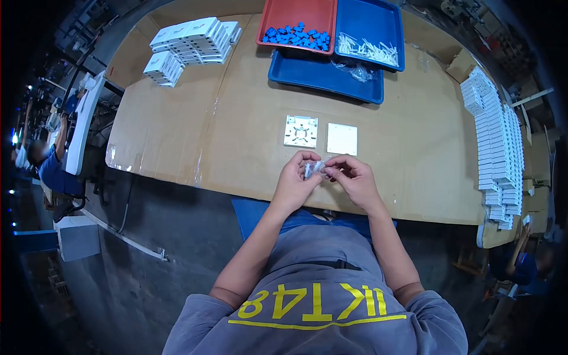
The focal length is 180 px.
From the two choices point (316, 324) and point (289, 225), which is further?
point (289, 225)

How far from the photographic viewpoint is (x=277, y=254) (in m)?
0.393

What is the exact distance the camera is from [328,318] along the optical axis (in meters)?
0.209

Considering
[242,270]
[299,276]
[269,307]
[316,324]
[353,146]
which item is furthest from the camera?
[353,146]

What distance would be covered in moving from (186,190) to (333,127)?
1160 millimetres

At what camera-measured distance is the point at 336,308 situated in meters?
0.223

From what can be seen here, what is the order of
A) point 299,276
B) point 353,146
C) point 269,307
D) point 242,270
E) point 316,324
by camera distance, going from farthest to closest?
point 353,146, point 242,270, point 299,276, point 269,307, point 316,324

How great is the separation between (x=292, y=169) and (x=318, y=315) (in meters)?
0.270

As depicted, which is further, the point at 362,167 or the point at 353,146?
the point at 353,146

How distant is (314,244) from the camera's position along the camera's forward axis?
0.377 metres

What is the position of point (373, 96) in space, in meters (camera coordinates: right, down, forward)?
(0.262, -0.266, 0.478)

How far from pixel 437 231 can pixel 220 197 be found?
1.667 m

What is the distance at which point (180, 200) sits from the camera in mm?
1212

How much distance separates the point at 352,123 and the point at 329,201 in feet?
0.775

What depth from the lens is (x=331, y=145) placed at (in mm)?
487

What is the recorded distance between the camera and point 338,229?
0.424 metres

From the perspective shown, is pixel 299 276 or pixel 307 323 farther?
pixel 299 276

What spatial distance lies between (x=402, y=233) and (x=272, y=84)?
1526 millimetres

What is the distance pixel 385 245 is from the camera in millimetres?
349

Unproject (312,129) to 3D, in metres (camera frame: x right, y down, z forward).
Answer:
(0.066, -0.146, 0.491)

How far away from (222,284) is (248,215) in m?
0.221

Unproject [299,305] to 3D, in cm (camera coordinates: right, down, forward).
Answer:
(1.7, 19.1, 23.5)

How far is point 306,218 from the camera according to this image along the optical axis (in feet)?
1.694
